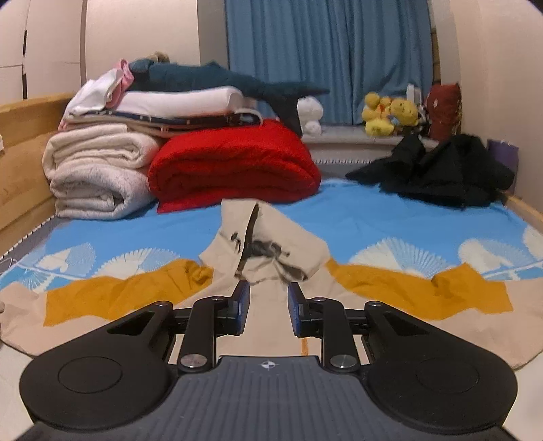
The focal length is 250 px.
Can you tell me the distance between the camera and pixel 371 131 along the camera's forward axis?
1.21m

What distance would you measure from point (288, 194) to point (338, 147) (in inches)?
23.07

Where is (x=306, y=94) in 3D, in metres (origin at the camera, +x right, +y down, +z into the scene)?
(0.131, -0.479, 0.828)

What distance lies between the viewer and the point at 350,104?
5.644ft

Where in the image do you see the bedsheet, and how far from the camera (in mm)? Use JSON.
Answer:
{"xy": [373, 217], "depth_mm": 705}

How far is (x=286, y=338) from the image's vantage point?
36.2cm

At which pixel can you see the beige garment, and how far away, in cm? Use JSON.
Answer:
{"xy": [268, 244], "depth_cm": 53.3}

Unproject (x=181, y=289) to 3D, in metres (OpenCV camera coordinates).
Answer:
(-0.166, 0.117, 0.443)

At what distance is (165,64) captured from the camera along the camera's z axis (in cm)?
86.8

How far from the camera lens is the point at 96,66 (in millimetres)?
1070

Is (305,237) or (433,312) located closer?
(433,312)

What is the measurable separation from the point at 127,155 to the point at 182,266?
593mm

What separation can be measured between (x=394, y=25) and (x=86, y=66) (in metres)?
2.27

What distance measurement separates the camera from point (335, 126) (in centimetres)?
163.1

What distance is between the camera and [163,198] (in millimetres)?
857

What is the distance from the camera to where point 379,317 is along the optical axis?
0.08 m

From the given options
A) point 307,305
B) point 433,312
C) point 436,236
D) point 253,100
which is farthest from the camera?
point 253,100

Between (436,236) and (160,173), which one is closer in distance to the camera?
(436,236)

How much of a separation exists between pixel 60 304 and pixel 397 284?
0.72 meters
